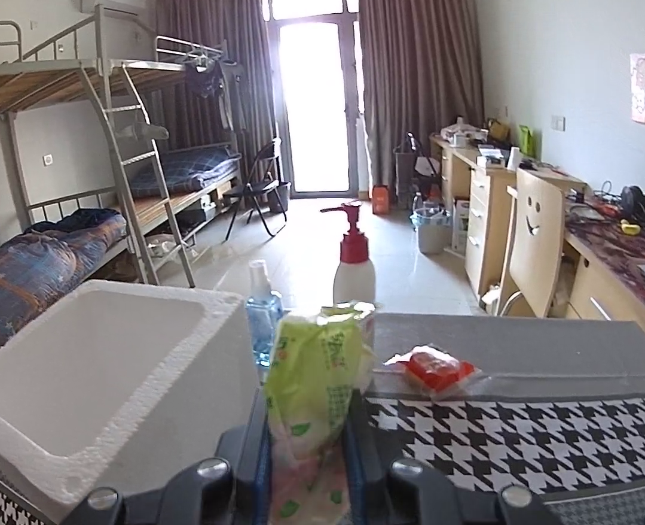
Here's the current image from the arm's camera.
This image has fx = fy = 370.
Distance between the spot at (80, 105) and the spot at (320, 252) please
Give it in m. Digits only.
2.441

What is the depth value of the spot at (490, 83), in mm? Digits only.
2906

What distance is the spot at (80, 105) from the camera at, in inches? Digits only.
96.4

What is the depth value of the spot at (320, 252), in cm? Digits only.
268.2

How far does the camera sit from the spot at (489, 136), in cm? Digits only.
257.1

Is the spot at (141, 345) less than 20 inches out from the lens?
yes

